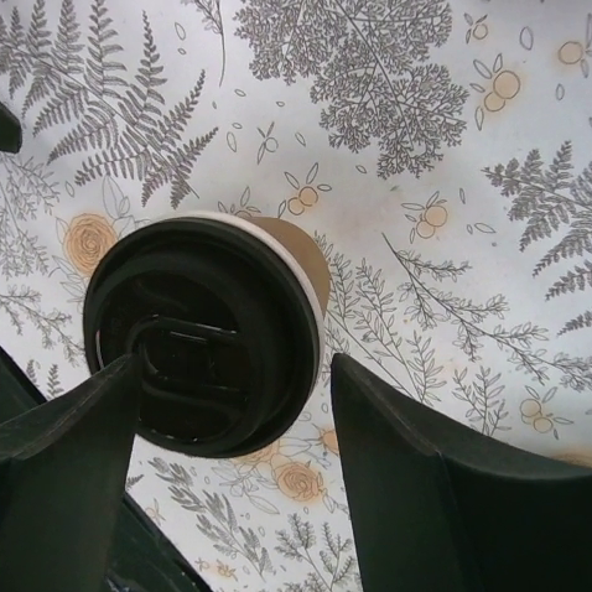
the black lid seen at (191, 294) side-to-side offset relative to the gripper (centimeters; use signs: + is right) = -1.4
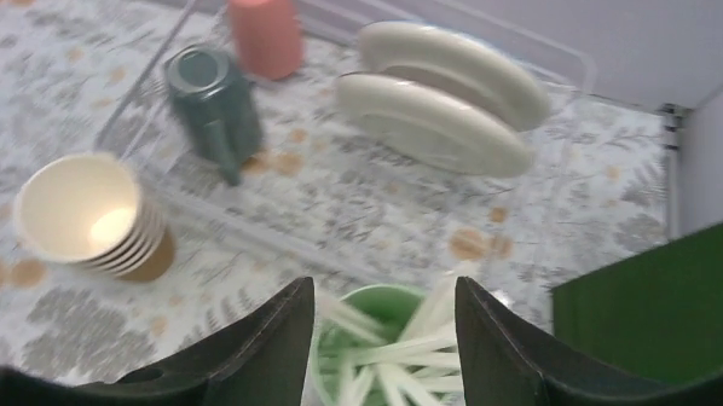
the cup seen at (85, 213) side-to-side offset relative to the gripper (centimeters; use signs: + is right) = -22.9
